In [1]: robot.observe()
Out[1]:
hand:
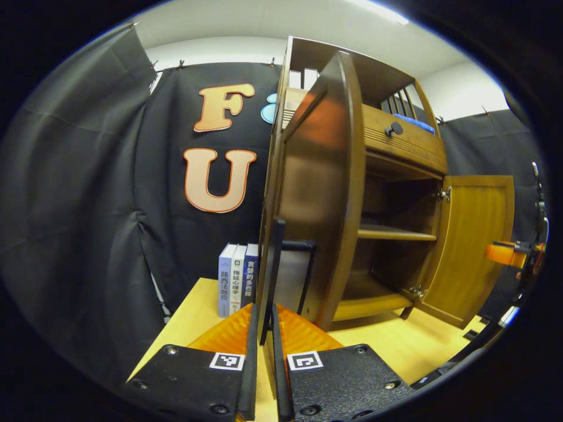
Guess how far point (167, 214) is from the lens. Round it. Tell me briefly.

Its depth is about 0.75 m.

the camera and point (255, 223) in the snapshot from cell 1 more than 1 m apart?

Nope.

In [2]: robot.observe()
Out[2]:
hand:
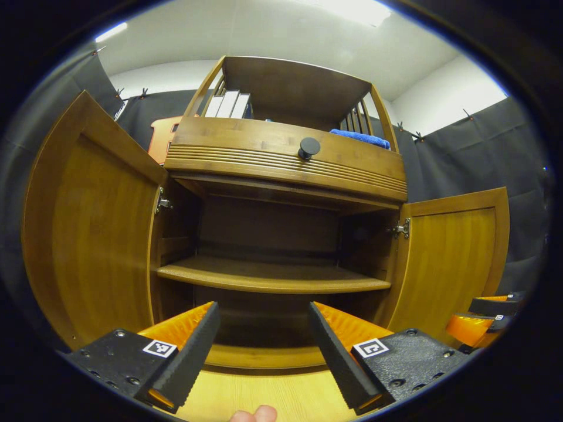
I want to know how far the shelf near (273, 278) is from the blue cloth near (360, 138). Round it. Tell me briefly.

Just about 0.45 m.

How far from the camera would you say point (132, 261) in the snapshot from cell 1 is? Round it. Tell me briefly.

Depth: 0.58 m.

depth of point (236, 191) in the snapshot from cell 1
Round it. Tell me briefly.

0.75 m.

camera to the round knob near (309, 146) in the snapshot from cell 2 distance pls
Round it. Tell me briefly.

Looks like 0.32 m.

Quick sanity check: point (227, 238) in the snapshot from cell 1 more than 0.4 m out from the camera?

Yep.

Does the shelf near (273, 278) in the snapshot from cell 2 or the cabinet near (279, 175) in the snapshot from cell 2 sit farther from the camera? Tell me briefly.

The shelf is the farther one.

